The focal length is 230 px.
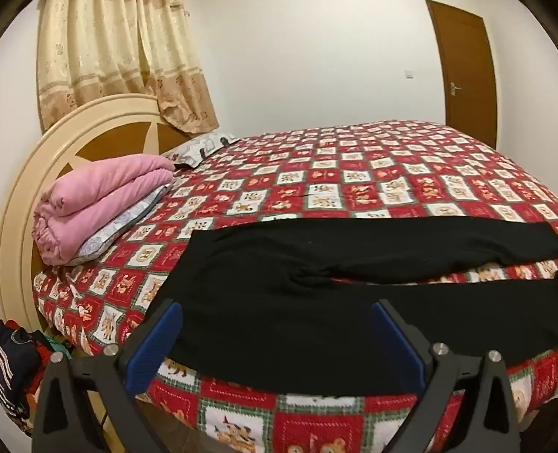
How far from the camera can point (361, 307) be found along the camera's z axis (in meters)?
0.255

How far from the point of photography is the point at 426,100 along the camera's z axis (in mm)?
1814

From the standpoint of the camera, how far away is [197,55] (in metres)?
1.474

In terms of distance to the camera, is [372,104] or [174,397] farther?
[372,104]

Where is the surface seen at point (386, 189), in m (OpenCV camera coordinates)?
(0.276, -0.098, 0.533)

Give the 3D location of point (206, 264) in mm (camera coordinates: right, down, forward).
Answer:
(-125, 65, 373)

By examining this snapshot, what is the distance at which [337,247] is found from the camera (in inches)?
14.00

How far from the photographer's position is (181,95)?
4.578ft

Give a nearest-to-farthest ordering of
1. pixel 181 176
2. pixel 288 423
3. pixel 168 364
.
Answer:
1. pixel 288 423
2. pixel 168 364
3. pixel 181 176

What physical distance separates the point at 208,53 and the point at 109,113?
156.8 centimetres

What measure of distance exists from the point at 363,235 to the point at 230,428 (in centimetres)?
35.1

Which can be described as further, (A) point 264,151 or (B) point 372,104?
(B) point 372,104

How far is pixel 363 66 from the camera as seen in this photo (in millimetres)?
1767

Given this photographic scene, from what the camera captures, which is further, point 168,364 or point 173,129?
point 173,129

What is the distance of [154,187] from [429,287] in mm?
847

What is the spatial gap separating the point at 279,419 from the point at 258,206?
450mm

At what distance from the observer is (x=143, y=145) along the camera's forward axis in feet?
3.606

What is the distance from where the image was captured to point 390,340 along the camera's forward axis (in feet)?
0.270

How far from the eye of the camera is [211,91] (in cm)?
186.2

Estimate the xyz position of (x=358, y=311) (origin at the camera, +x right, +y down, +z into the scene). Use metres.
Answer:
(0.098, 0.104, 0.252)

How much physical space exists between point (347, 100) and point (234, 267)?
2263mm

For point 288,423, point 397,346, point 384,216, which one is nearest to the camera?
point 397,346

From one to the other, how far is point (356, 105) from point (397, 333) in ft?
7.994
